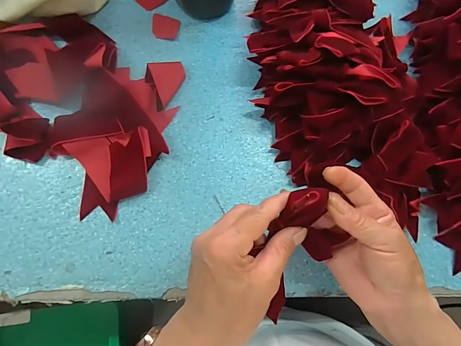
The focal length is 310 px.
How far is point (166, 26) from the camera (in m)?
0.400
